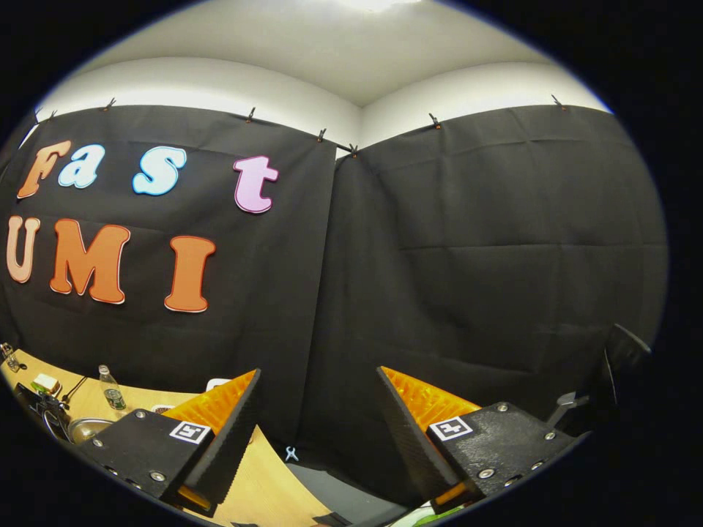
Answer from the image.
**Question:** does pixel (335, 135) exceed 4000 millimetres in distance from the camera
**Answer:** No

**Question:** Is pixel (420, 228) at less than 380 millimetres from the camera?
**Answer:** No

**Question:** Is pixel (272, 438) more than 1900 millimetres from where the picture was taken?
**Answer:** No

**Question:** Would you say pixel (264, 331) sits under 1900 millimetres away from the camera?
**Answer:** Yes

